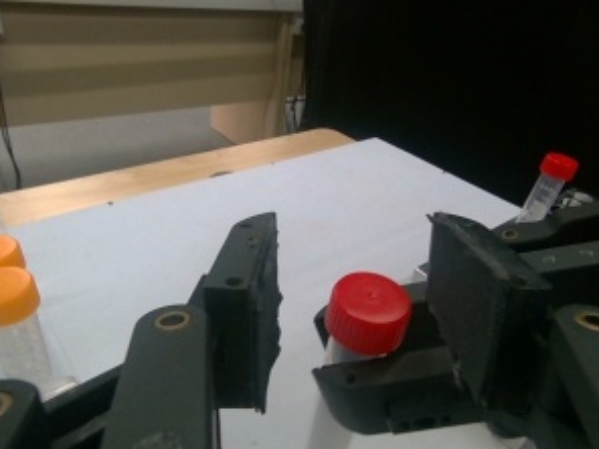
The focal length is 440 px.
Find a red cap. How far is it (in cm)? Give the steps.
Pixel: (367, 316)
Edge pixels: (331, 302), (404, 324)
Apparent span = sqrt((404 - 331)**2 + (324 - 302)**2) = 76 px
True span ~ 2.0 cm
Depth = focal length * true span / apparent span = 440 * 2.0 / 76 = 11.6 cm
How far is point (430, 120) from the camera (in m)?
1.281
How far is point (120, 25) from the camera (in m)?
1.380
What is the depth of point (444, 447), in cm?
25.7
